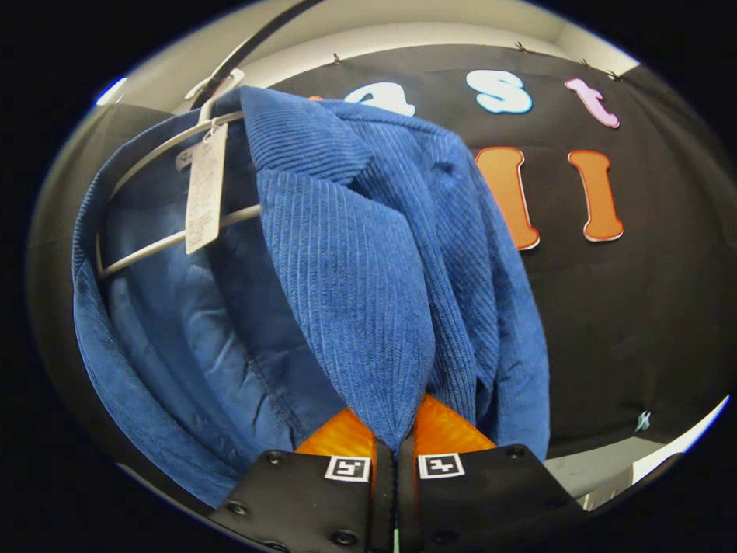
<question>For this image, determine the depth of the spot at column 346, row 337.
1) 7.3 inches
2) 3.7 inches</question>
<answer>2)</answer>
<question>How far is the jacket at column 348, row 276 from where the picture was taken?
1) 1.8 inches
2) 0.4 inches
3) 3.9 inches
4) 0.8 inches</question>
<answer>3)</answer>
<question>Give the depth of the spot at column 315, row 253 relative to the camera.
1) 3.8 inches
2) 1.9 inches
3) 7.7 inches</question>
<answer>1)</answer>
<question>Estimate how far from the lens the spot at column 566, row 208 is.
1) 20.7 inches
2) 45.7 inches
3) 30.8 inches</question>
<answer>1)</answer>
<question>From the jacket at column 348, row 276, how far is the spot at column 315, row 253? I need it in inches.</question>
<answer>0.6 inches</answer>
